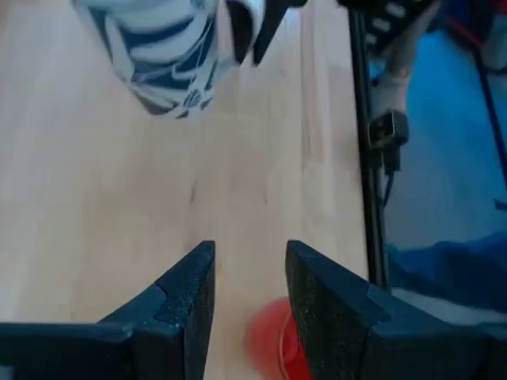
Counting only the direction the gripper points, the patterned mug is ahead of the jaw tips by 108 millimetres.
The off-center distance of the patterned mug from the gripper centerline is 44 millimetres left.
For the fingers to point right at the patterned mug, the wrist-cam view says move up.
